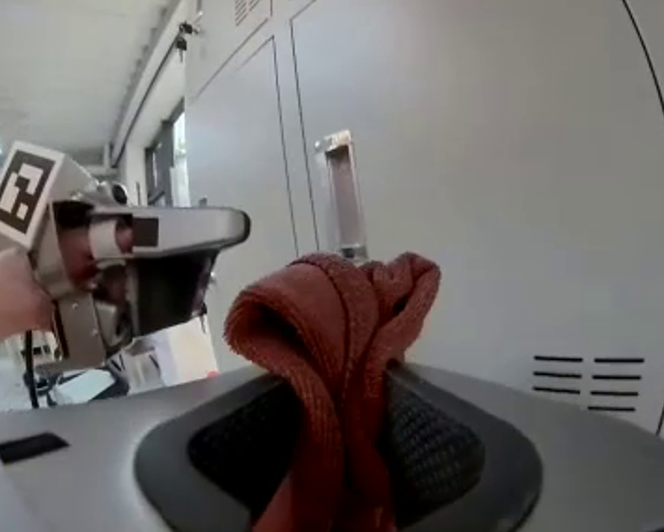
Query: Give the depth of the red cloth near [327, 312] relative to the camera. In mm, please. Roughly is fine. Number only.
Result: 98
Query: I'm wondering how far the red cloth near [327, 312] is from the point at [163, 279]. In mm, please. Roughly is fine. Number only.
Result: 160
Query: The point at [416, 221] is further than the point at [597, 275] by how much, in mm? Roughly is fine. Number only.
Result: 69
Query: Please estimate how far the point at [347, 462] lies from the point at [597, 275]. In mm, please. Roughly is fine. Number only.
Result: 154
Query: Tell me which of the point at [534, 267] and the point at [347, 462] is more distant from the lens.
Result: point at [534, 267]
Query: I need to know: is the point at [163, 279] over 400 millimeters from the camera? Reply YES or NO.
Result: NO.
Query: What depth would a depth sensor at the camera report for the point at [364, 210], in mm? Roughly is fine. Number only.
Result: 218
